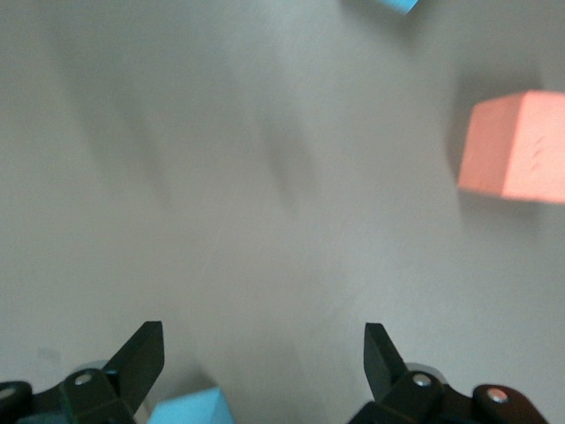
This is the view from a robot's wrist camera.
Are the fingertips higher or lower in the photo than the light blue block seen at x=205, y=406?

The fingertips are higher in the photo.

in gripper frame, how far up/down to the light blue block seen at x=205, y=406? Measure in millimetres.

The up/down offset of the light blue block seen at x=205, y=406 from the tool axis, in gripper coordinates, is 107 mm down.

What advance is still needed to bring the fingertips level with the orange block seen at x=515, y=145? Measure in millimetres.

Estimated 50 mm.

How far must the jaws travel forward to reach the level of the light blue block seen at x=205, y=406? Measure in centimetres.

The light blue block seen at x=205, y=406 is 10.9 cm ahead.

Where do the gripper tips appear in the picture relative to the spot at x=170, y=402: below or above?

The gripper tips appear above the spot at x=170, y=402 in the picture.

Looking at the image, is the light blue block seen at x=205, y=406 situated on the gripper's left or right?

For the light blue block seen at x=205, y=406, it's left.

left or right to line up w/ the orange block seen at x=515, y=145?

The answer is right.

